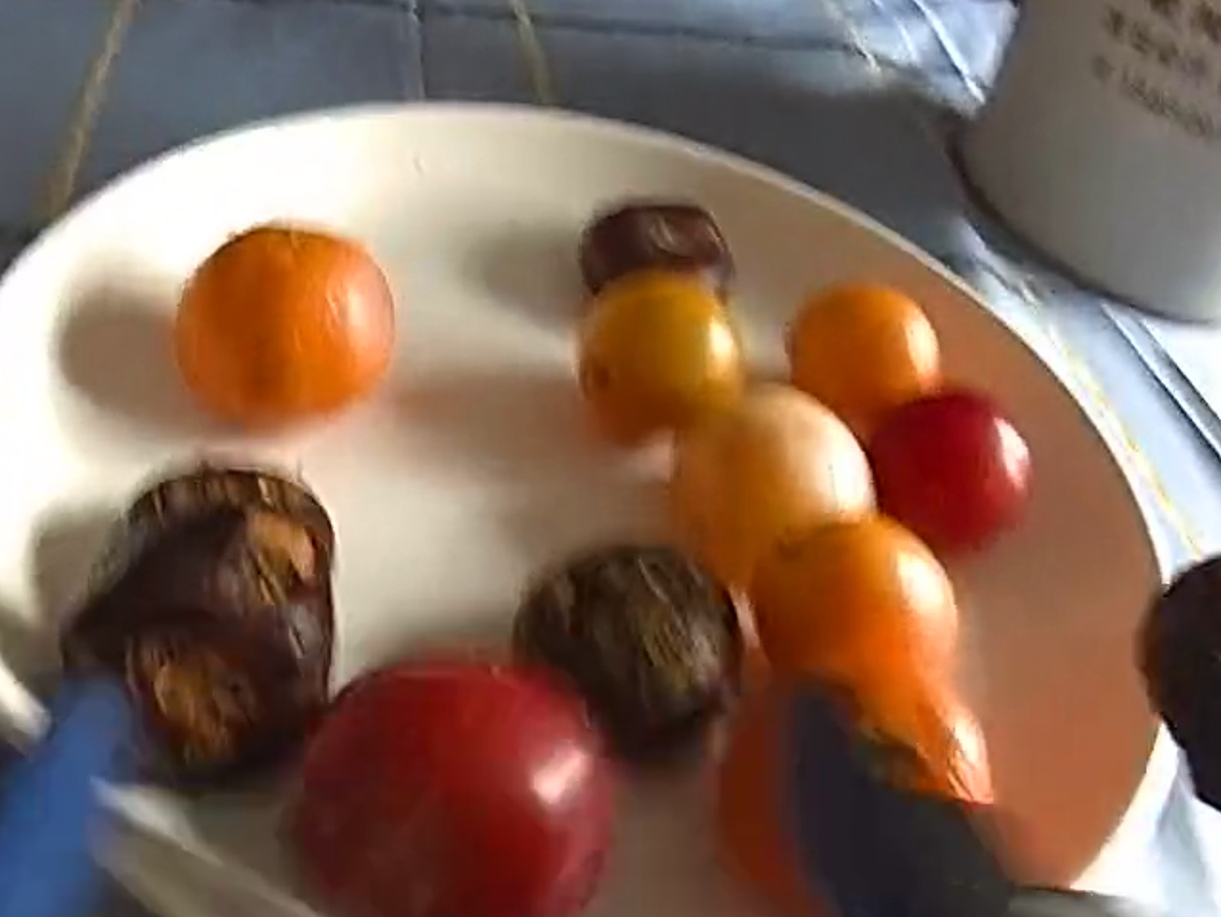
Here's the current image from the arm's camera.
Q: How much is the width of the fruit at [282, 332]? Report lengths in inches.
A: 1.8
Q: Seen from the camera, which is farther off, the small red tomato at [452, 814] or the fruit at [282, 332]?
A: fruit
